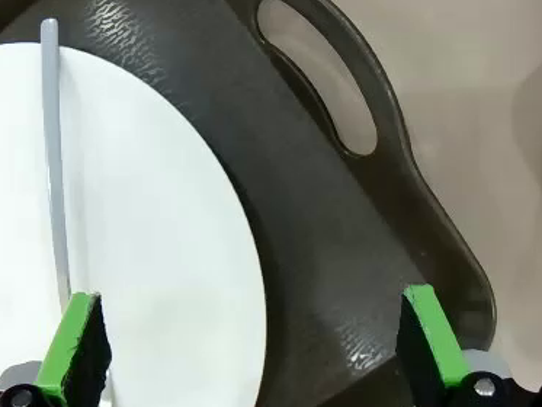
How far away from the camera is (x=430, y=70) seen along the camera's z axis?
23.9 centimetres

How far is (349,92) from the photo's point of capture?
9.50 inches

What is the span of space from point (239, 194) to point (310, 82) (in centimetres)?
6.2

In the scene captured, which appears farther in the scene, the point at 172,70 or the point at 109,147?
the point at 172,70

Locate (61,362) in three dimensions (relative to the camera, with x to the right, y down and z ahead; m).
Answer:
(-0.046, 0.036, 0.108)

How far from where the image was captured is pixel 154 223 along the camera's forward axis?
0.737 feet

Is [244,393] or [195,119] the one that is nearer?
[244,393]

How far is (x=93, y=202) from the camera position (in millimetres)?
229

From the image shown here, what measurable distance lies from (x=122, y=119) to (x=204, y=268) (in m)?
0.074

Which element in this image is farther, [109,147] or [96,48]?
[96,48]

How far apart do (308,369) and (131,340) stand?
0.272 feet

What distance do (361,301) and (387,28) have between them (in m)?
0.130

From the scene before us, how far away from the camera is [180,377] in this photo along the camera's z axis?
0.740 feet

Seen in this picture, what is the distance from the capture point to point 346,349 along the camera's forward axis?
23.9 cm

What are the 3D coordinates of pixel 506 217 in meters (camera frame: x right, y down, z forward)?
(0.112, 0.008, 0.235)

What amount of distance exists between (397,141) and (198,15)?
114 mm

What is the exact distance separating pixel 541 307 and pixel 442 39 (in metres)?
0.139

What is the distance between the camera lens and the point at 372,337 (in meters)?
0.238

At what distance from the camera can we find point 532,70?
0.235 metres

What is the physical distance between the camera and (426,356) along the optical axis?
11.5cm

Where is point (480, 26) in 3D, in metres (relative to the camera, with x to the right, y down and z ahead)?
(0.105, -0.085, 0.237)
